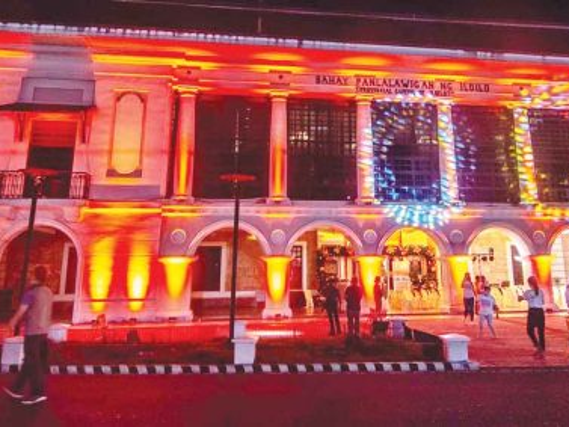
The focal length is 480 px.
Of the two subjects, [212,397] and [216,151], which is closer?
[212,397]

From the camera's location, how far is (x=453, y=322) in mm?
15057

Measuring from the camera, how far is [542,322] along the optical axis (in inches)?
364

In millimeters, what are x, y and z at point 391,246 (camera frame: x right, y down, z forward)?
(4530, 1396, 19502)

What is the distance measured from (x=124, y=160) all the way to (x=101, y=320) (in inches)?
219

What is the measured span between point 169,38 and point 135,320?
9.78 metres

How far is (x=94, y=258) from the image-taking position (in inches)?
667

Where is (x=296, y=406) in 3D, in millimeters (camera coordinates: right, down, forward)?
(165, 2327, 5745)

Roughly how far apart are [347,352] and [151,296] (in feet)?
31.2

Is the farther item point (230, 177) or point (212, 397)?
point (230, 177)

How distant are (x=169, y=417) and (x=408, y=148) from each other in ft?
50.9

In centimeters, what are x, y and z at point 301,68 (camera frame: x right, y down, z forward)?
(71, -562, 1850)

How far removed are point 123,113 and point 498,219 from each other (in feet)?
47.8

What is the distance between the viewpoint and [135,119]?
58.8ft

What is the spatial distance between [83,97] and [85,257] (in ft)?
18.9

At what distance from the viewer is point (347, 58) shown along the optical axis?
58.7 feet

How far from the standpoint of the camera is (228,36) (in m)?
17.3

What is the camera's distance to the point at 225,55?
18156 millimetres

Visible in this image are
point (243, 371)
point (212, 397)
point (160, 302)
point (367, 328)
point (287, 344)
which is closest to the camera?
point (212, 397)

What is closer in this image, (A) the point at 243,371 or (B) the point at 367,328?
(A) the point at 243,371

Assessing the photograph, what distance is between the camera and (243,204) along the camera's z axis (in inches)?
692

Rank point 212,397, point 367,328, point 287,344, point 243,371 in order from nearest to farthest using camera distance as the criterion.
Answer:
point 212,397 < point 243,371 < point 287,344 < point 367,328

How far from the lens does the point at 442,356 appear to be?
8.32 metres
